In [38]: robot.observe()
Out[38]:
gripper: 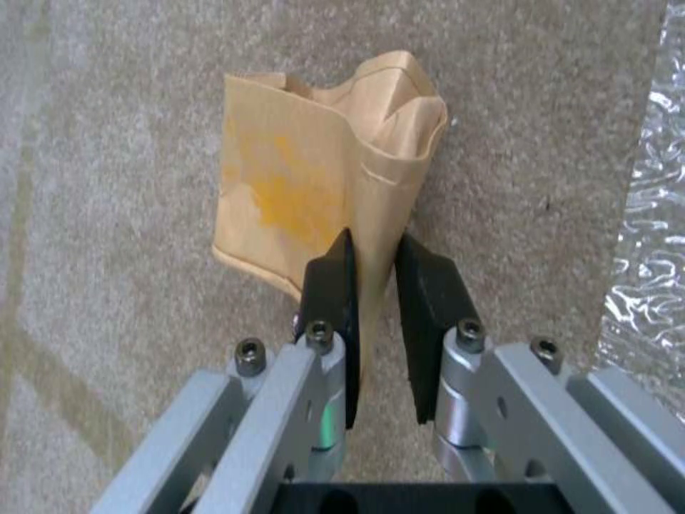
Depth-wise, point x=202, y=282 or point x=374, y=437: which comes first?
point x=374, y=437
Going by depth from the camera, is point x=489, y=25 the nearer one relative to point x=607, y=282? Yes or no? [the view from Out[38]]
no
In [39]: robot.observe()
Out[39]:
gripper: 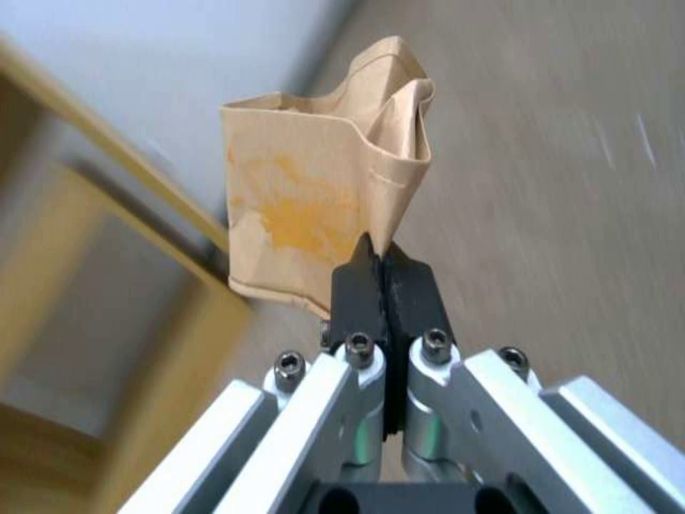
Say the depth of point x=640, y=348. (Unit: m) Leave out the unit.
0.342
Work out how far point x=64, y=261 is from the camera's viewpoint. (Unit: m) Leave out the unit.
0.735
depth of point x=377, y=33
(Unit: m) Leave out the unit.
1.047
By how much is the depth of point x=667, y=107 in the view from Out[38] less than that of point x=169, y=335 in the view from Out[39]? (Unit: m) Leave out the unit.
0.760
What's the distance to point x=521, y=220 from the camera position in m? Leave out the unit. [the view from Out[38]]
0.163
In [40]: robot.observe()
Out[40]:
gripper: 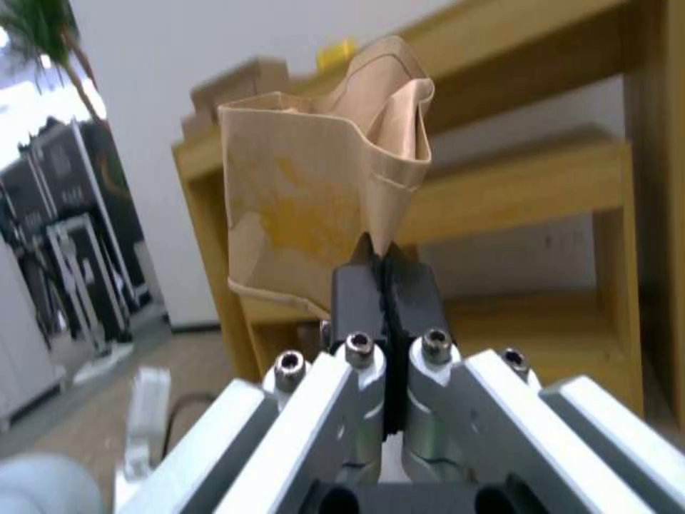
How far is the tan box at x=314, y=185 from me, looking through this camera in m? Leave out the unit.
0.152
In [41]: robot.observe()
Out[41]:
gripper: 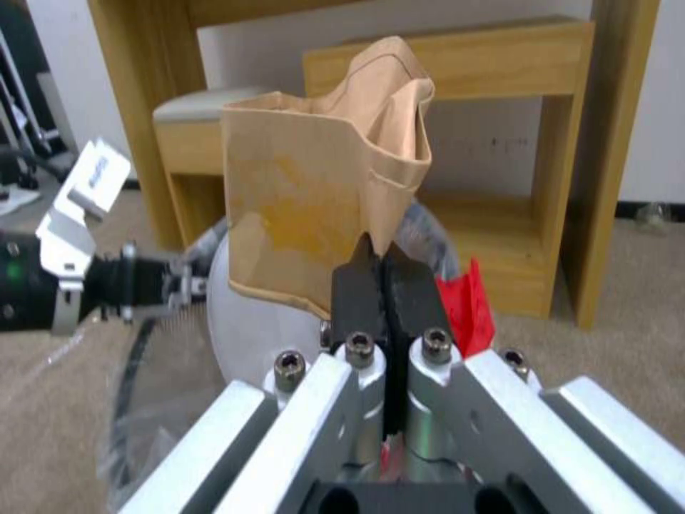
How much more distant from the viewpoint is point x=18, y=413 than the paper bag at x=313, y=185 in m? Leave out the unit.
0.678
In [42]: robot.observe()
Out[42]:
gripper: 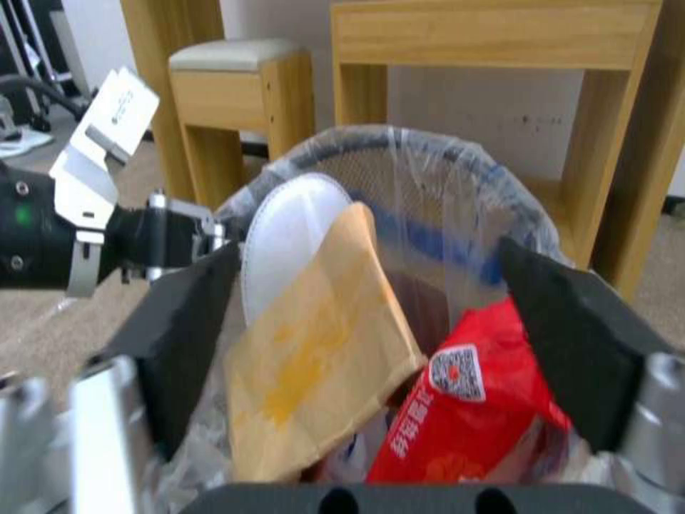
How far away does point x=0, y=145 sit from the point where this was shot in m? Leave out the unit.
2.148
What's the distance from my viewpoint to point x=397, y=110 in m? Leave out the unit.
1.292
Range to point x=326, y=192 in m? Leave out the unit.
0.212
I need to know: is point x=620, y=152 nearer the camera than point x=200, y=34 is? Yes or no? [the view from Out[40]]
yes
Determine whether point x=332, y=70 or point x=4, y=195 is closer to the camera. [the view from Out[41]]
point x=332, y=70
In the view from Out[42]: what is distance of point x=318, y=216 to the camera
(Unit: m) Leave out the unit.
0.204
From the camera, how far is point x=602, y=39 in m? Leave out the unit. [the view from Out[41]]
0.751
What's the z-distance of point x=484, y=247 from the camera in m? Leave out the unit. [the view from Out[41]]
0.939
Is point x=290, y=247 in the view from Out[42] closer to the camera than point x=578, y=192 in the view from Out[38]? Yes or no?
no
